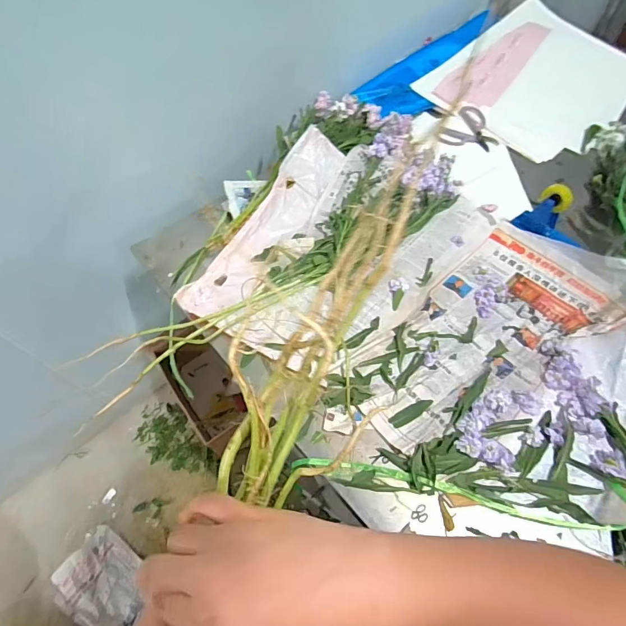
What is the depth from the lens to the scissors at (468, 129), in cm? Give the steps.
Opposite edges: (439, 140), (498, 141)
True size across the line of sight: about 16.1 cm
Apparent size = sqrt((498 - 439)^2 + (141 - 140)^2) = 59 px
Focal length: about 400 px
Distance from the camera = focal length * true size / apparent size = 400 * 16.1 / 59 = 109.2 cm
